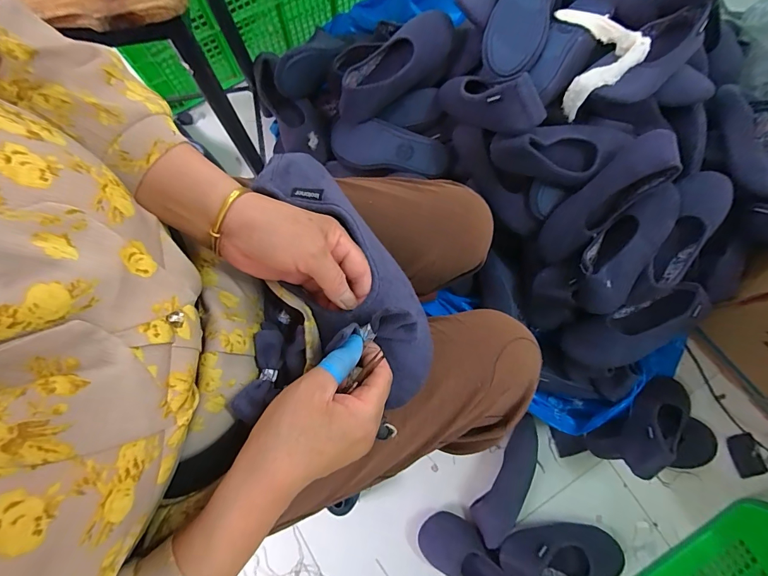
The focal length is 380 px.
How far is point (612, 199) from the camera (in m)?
0.602
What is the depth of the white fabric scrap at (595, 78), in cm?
63.0
